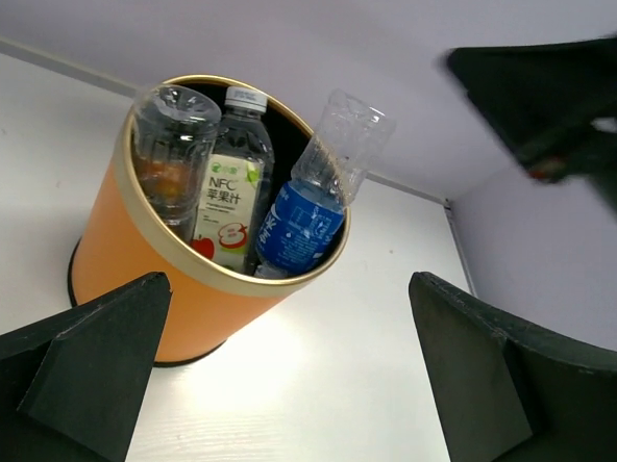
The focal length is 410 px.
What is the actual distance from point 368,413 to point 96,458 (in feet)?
1.946

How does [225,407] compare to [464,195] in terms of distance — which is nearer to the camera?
[225,407]

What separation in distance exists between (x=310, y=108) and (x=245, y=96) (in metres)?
0.405

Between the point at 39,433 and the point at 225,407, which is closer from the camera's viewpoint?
the point at 39,433

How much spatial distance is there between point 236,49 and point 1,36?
33.2 cm

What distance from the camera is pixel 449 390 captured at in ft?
0.369

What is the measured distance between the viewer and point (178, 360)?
0.492m

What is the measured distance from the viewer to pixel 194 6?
581 millimetres

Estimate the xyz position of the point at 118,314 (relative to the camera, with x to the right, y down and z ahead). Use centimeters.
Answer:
(-5.2, 2.3, 11.0)

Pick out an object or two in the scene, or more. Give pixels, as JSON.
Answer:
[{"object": "bin", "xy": [145, 264]}]

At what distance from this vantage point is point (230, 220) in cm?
38.4

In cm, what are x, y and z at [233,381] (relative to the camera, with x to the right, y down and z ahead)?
(-9.8, 19.9, 53.3)

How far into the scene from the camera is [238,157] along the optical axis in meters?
0.378

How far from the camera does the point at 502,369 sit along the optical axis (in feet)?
0.268

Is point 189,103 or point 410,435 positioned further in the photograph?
point 410,435

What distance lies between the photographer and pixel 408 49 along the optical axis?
0.690 metres

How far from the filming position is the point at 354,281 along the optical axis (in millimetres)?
743

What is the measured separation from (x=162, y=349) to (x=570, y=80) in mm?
422
